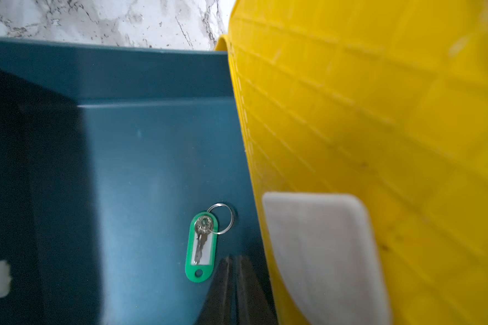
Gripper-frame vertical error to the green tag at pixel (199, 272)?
down 44 mm

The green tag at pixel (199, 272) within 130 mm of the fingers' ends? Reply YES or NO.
YES

